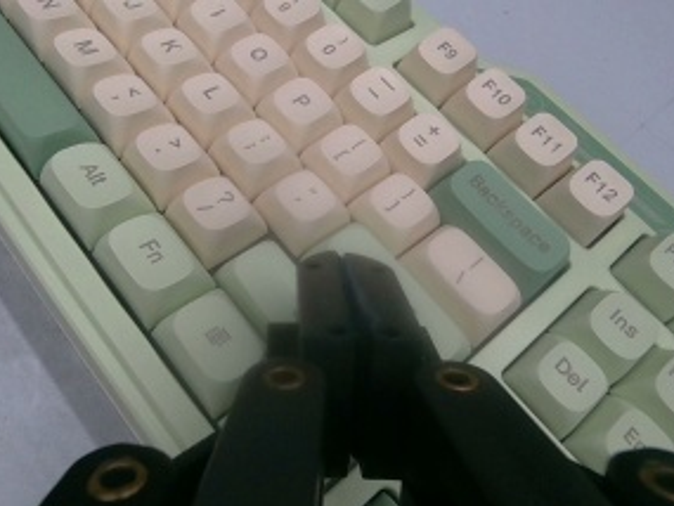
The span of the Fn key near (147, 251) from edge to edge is 16 mm.
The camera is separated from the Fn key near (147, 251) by 109 mm.
